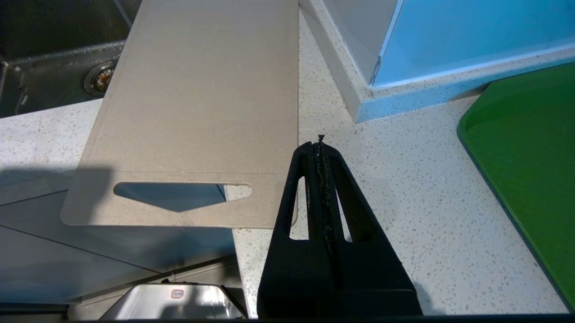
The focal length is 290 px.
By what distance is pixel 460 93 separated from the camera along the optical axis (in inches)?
14.00

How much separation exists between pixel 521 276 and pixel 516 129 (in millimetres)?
178

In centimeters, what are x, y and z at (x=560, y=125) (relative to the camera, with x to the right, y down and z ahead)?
(33.3, -4.5, 34.8)

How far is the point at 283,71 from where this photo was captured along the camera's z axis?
1.275 feet

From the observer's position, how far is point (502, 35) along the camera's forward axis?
302 mm

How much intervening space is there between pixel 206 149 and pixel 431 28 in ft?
0.87

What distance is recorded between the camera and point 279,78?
0.38 metres

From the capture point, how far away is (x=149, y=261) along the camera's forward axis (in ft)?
2.74

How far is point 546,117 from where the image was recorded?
1.161 feet

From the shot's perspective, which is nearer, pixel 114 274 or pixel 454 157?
pixel 454 157

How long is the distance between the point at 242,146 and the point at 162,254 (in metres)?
0.63

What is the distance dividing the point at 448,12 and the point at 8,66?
3.059 ft

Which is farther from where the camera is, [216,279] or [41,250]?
[216,279]

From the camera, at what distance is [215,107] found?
0.36m

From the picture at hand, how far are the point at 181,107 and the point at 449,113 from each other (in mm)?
339

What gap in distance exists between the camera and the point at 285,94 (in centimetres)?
37.1

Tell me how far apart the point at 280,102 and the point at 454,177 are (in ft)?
0.73

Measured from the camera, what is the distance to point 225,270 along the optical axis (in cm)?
109.7

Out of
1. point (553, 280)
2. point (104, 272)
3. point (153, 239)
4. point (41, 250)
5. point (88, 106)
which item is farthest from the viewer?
point (104, 272)

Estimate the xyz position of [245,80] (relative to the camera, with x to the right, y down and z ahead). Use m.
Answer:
(-0.058, -0.110, 0.382)

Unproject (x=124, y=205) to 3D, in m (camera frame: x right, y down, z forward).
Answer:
(-0.178, 0.046, 0.307)

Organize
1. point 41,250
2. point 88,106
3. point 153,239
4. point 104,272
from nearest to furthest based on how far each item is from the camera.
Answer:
1. point 88,106
2. point 41,250
3. point 153,239
4. point 104,272

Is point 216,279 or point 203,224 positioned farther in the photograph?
point 216,279
